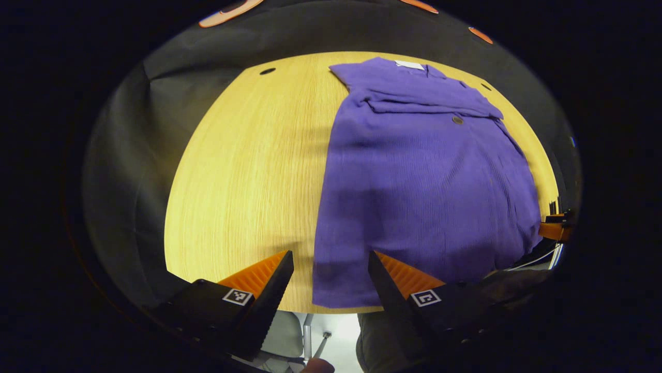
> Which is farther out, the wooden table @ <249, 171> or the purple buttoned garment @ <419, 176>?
the wooden table
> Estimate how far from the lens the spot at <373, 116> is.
around 8.7 inches
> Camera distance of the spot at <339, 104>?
around 10.1 inches
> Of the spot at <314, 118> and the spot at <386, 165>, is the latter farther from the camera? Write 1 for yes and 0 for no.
0
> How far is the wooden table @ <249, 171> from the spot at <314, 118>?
around 5.5 inches
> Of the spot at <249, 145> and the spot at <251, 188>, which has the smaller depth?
the spot at <251, 188>
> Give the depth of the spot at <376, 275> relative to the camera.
around 4.4 inches
